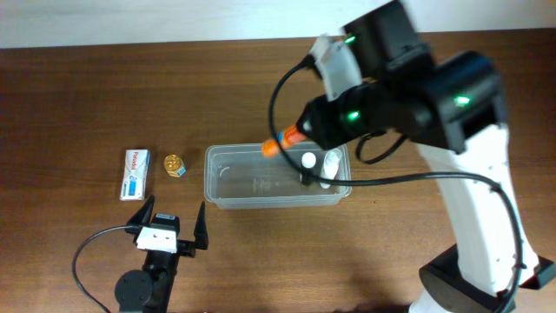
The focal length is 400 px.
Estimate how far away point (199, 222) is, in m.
0.721
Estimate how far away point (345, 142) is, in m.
0.499
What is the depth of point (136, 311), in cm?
57.9
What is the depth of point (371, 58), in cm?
40.7
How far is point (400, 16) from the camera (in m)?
0.385
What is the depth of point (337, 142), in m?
0.492
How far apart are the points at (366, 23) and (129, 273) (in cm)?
49.0
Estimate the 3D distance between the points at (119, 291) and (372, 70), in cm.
47.9
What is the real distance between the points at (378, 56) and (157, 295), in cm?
48.2
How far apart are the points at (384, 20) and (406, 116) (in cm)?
9.8
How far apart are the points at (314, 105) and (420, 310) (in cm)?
39.8
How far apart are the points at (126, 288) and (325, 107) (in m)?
0.399
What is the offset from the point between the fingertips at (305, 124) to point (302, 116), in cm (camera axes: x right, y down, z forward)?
-0.6, -0.8, -3.3
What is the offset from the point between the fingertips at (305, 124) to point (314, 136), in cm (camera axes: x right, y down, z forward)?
0.9, 2.0, -4.7
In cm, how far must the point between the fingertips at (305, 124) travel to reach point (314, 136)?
5.2
